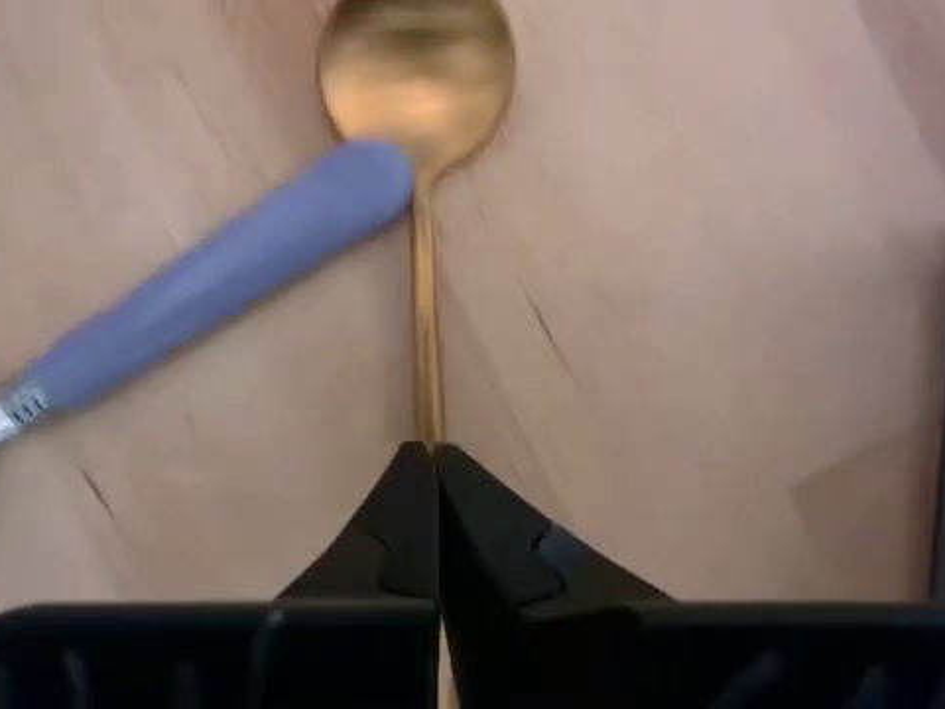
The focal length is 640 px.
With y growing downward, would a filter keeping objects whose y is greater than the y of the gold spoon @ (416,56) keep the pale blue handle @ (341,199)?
yes
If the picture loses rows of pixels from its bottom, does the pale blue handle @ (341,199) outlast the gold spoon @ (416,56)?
no
